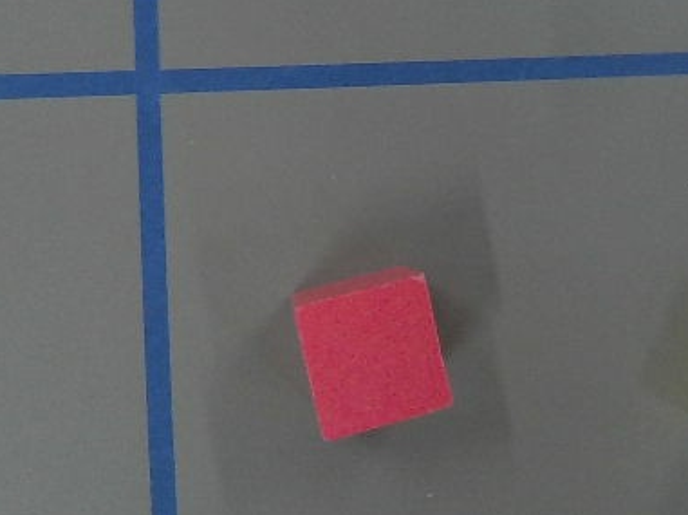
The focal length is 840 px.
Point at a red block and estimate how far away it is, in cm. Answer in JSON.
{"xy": [369, 335], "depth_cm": 30.4}
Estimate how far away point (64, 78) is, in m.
0.343
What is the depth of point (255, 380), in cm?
34.8
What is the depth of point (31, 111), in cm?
34.1
